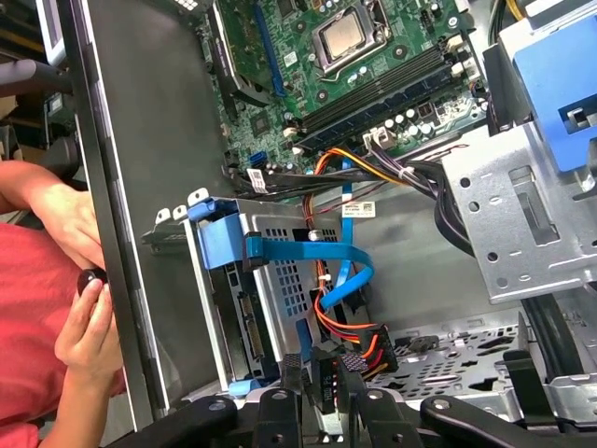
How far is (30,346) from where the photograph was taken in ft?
1.979

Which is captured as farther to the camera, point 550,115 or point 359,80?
point 359,80

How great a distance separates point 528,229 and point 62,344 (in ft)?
1.700

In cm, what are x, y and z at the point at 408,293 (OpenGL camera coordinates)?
(9.6, -5.5, -31.9)

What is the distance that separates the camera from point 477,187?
5.60 inches

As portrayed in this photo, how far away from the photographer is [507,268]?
13.7 centimetres

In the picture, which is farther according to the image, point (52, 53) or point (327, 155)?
point (52, 53)

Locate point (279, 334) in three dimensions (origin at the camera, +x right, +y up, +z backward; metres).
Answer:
(-0.010, -0.061, -0.213)

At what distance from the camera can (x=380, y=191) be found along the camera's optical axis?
1.096 ft

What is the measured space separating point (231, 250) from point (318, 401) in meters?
0.095

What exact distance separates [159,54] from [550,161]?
0.345m

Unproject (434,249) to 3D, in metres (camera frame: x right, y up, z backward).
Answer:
(0.115, -0.017, -0.308)

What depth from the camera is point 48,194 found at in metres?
0.545

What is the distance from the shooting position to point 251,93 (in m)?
0.322

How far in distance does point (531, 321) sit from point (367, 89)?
0.752 ft

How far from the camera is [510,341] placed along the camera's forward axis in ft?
0.767

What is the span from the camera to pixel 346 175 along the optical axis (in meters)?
0.273

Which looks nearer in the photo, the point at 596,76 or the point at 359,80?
the point at 596,76

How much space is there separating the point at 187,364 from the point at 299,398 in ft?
0.596

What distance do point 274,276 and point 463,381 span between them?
0.118 meters

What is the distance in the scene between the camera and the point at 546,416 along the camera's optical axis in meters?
0.126

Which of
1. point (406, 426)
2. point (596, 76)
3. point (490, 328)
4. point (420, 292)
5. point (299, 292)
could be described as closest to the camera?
point (406, 426)

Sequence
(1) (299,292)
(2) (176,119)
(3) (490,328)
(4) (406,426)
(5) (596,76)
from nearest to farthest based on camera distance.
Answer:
(4) (406,426) → (5) (596,76) → (1) (299,292) → (3) (490,328) → (2) (176,119)
